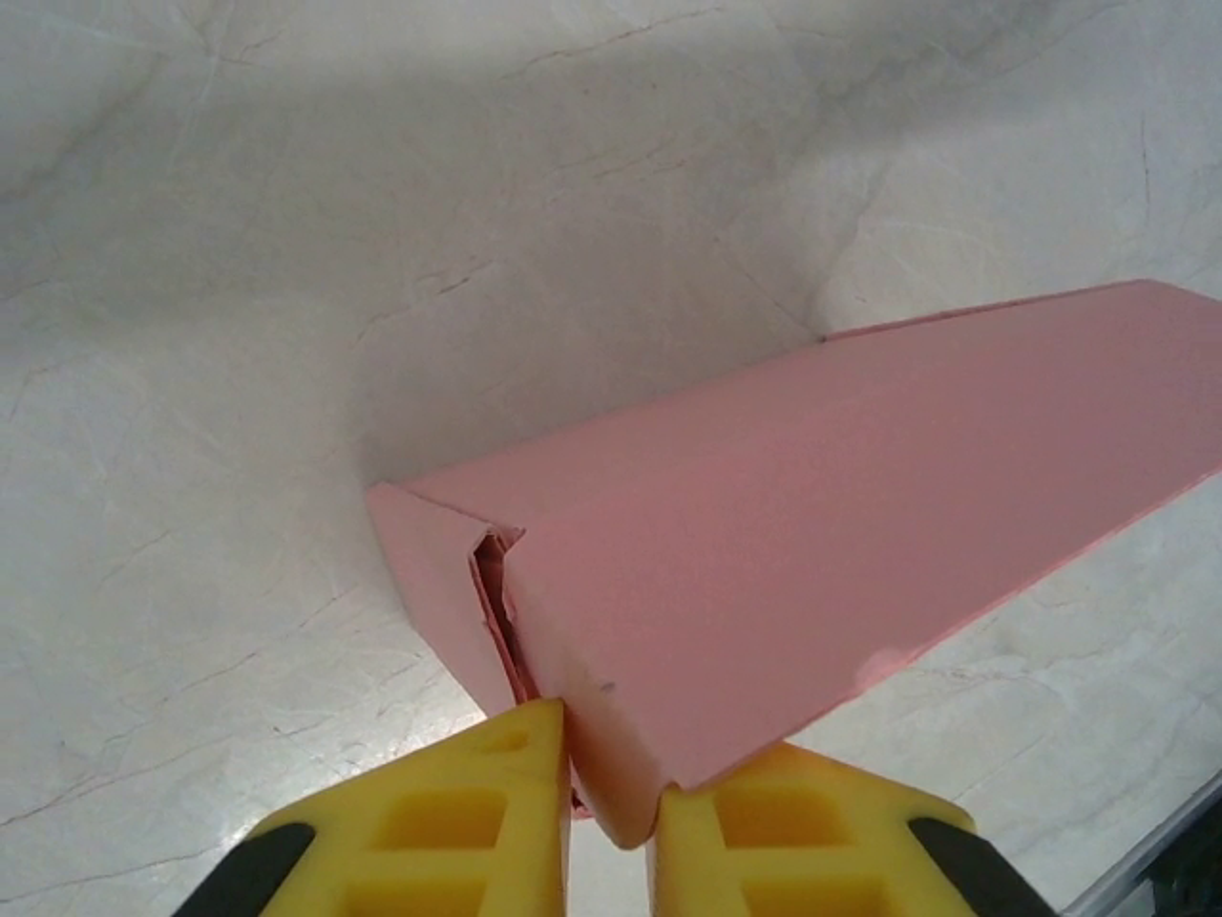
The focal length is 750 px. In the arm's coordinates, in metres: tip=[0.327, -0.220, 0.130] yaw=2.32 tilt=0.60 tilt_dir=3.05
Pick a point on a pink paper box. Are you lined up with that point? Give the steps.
Pink paper box: pixel (701, 564)
Spot straight below the gripper: (606, 744)
Gap right in the image ≈ 0.010 m
Gap up in the image ≈ 0.023 m
Image right, in the arm's axes = (cos(yaw), sin(yaw)) = (cos(2.32), sin(2.32)) = (-0.681, 0.732)
Image up, in the arm's axes = (-sin(yaw), cos(yaw)) = (-0.732, -0.681)
Move = gap right × image right + gap up × image up = 0.010 × (-0.681, 0.732) + 0.023 × (-0.732, -0.681) = (-0.024, -0.008) m
New position = tip + move = (0.327, -0.220) + (-0.024, -0.008) = (0.303, -0.228) m
Distance to move = √((-0.024)² + (-0.008)²) = 0.025 m
Lined up (within 0.02 m)? 0.025 ≥ 0.02, so no
